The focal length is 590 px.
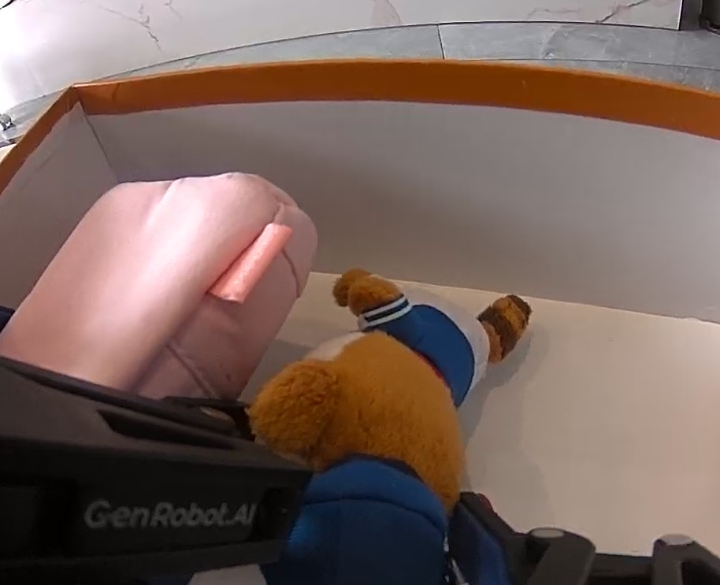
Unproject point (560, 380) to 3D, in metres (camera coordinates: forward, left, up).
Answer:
(0.225, -0.080, -0.034)

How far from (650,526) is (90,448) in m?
0.19

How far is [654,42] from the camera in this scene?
118.4 centimetres

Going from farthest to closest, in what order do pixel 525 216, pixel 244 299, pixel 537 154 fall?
pixel 525 216 → pixel 537 154 → pixel 244 299

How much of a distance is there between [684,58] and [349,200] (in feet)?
4.20

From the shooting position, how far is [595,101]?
0.17 meters

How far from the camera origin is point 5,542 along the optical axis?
5.6 centimetres

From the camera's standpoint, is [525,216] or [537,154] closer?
[537,154]

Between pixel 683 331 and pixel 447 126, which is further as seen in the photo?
pixel 683 331

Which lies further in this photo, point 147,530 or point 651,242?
point 651,242

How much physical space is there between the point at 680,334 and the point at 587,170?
9.2 centimetres

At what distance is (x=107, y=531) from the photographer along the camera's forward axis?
0.220 ft

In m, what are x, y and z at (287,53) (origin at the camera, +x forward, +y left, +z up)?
(1.308, 0.165, 0.566)

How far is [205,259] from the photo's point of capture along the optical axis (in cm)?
14.1

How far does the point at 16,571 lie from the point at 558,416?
0.651 feet

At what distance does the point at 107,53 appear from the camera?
1.35m

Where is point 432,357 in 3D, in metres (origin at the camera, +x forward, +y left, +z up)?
(0.153, -0.019, -0.017)

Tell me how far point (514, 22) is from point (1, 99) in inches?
54.91

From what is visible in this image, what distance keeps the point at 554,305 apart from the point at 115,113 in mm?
201

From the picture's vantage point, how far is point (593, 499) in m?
0.19

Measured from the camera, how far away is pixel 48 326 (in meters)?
0.15

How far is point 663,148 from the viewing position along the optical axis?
0.17m

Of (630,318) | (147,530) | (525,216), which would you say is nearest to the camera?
(147,530)
